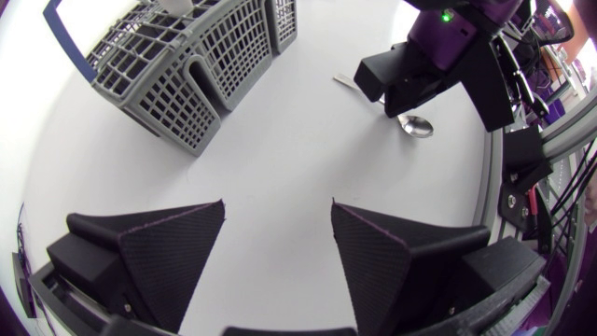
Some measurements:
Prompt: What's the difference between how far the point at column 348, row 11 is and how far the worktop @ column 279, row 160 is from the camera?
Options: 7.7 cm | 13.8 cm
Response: 7.7 cm

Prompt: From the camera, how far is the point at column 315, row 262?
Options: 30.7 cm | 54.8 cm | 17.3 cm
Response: 17.3 cm

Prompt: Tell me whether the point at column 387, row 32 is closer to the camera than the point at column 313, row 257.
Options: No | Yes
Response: No

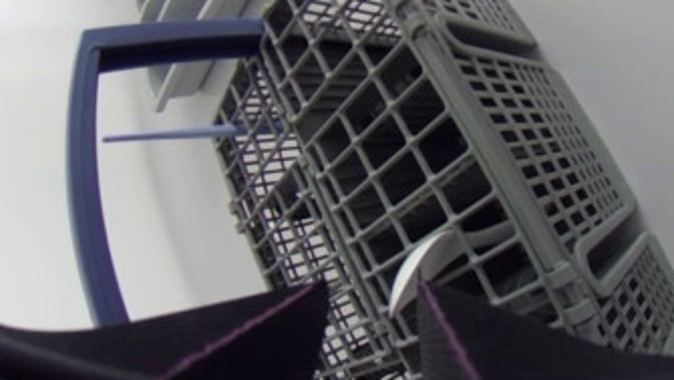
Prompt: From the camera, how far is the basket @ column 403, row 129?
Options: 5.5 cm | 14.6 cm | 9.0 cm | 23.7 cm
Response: 14.6 cm

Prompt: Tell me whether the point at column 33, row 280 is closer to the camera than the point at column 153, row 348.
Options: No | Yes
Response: No

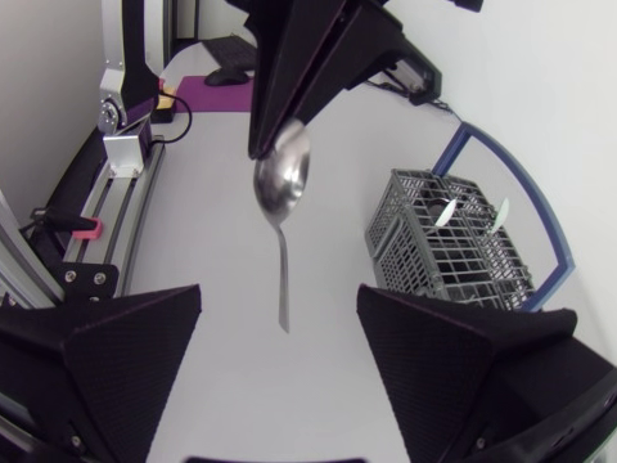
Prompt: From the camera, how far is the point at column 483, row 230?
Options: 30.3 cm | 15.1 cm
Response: 30.3 cm

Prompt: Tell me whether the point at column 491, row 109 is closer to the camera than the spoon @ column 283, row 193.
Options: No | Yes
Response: No

